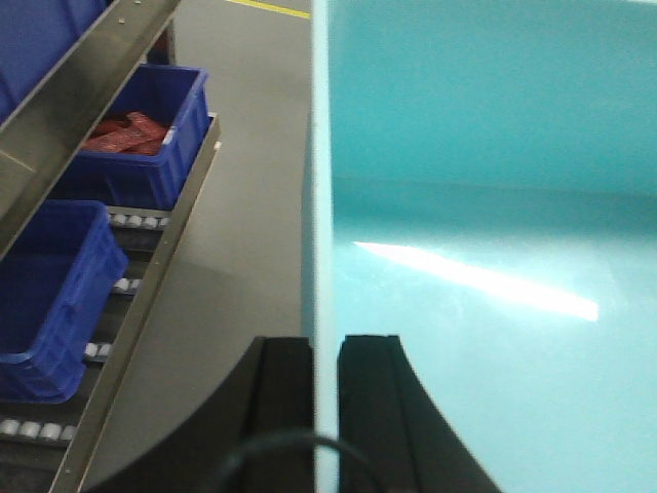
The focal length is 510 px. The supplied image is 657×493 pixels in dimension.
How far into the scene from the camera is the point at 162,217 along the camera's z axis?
3.997ft

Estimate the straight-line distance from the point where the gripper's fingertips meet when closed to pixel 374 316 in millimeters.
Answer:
117

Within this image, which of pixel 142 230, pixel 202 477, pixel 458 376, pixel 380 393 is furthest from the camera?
pixel 142 230

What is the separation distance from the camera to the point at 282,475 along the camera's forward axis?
0.239 ft

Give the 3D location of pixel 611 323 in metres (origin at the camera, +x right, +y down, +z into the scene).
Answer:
(0.132, 0.044, 0.229)

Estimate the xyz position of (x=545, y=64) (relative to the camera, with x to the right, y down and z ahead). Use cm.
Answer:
(11.5, -8.1, 25.5)

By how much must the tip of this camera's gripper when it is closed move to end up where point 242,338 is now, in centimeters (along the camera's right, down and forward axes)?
(-17.5, 24.1, 109.5)

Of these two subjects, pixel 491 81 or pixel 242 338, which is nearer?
pixel 491 81

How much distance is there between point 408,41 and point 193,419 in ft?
0.695

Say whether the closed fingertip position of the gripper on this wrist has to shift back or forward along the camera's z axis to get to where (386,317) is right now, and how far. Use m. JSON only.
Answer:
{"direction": "forward", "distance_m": 0.113}

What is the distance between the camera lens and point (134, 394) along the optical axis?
1.096m

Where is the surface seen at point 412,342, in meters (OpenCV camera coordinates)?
(0.044, 0.053, 0.231)

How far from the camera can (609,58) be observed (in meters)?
0.254

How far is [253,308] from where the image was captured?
1.273m

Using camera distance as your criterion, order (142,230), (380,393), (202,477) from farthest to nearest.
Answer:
(142,230), (380,393), (202,477)

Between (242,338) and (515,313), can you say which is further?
(242,338)

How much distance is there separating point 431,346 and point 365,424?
0.149m

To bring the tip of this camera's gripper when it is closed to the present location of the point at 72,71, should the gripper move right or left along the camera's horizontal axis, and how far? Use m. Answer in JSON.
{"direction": "left", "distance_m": 0.274}

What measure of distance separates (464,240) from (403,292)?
1.48 inches

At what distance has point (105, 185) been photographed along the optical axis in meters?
1.183

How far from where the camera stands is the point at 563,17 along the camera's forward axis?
0.798 ft

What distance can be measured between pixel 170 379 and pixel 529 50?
3.487ft

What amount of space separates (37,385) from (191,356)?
383mm

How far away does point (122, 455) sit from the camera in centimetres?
102.2

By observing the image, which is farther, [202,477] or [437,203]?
[437,203]

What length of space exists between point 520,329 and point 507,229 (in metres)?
0.046

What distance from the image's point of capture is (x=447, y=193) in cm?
24.9
